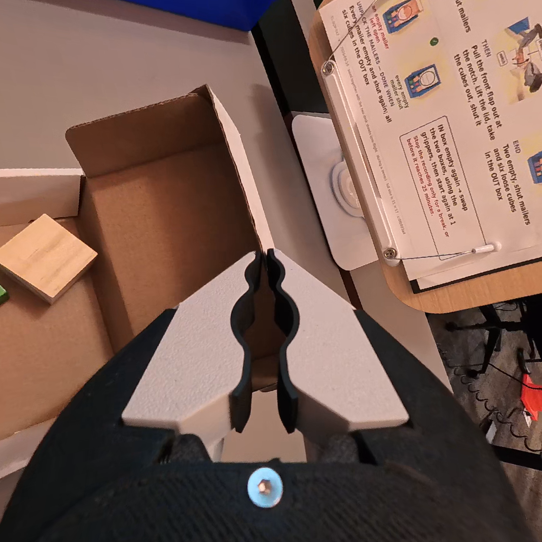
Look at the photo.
which farther the wooden cube seen at (43, 259) vs pixel (107, 482) - the wooden cube seen at (43, 259)
which farther pixel (332, 381) vs pixel (476, 112) - pixel (476, 112)
which farther the instruction sheet seen at (486, 97) vs pixel (496, 422) - pixel (496, 422)
